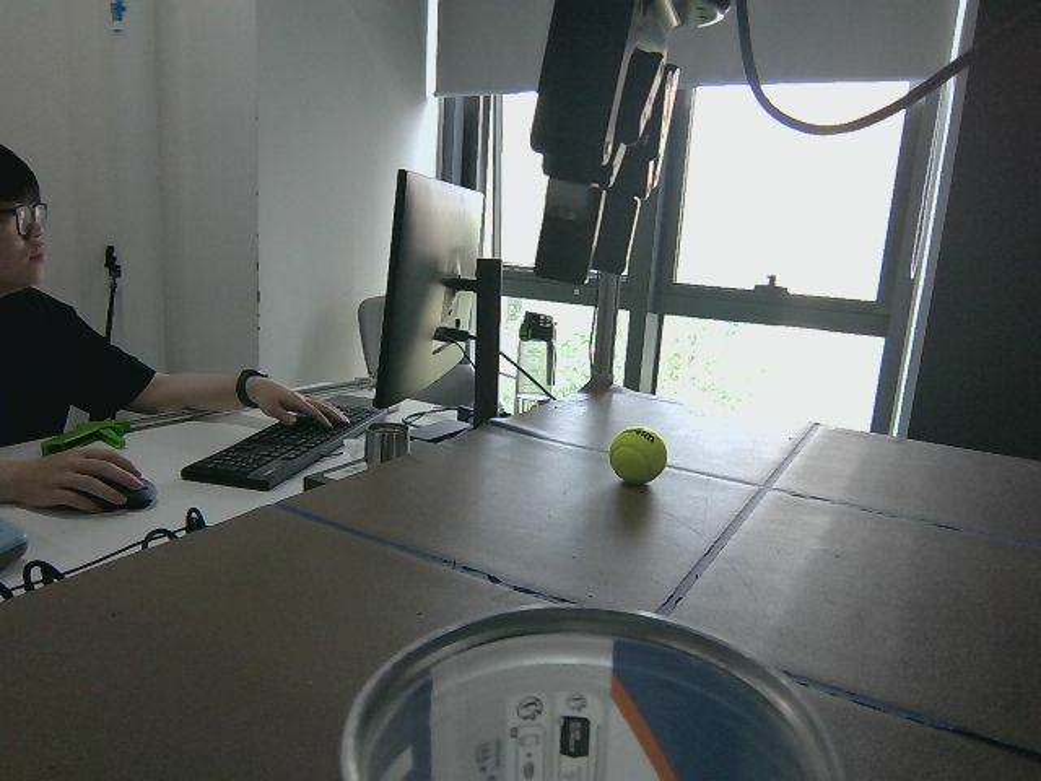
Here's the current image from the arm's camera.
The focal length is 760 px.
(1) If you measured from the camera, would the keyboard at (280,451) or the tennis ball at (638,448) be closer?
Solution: The tennis ball
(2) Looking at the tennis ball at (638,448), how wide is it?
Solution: 6 cm
